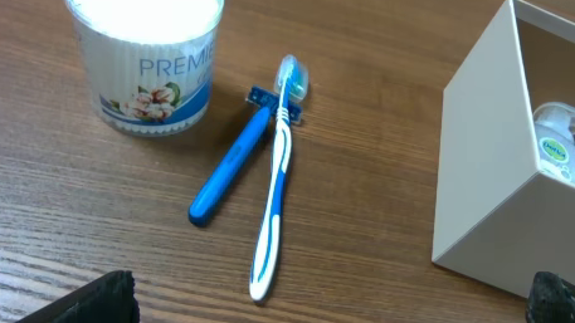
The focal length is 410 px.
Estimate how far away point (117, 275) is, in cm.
8.9
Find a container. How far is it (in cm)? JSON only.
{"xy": [150, 78], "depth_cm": 22.1}
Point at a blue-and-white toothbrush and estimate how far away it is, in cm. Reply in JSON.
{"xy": [292, 76], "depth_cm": 30.7}
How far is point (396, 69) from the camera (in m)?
0.39
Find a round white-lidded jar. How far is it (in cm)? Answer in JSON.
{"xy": [145, 0], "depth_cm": 21.9}
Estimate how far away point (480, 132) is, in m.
0.26
